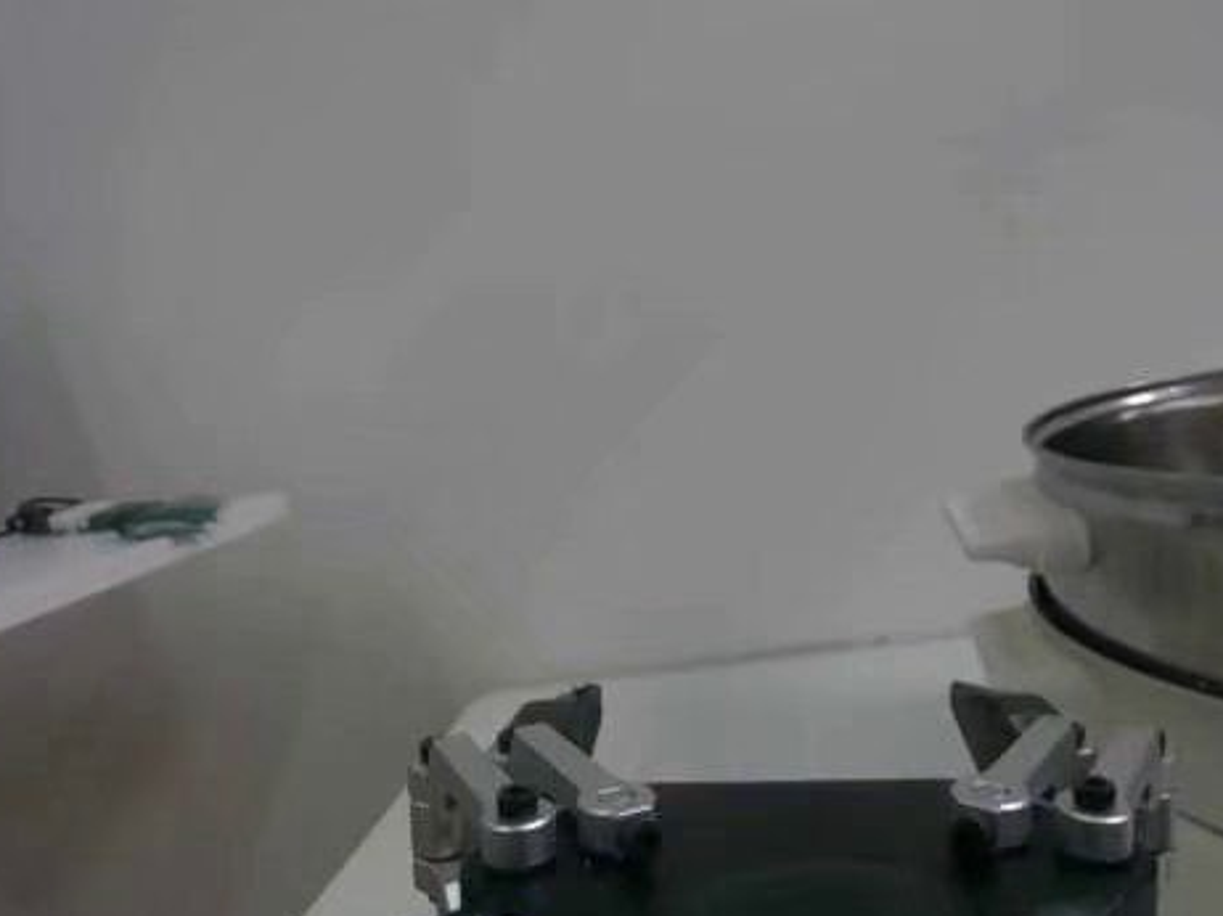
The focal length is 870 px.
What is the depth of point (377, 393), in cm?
72.6
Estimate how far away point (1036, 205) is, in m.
0.662
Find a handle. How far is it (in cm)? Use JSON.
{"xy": [1017, 528], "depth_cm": 33.6}
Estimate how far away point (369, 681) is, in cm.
78.2
